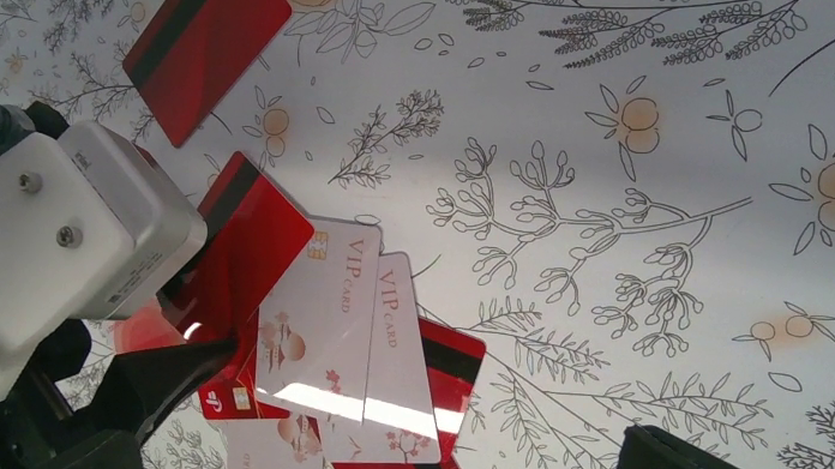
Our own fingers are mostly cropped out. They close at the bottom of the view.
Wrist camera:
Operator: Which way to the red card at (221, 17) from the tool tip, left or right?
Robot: Left
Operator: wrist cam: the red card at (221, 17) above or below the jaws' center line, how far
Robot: Up by 77mm
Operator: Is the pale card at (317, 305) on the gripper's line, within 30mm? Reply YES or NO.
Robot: NO
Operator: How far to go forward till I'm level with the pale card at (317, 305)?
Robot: 120mm
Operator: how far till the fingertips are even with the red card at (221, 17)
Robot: 174mm
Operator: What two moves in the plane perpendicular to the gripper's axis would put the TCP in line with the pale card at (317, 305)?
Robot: Left by 29mm, down by 35mm
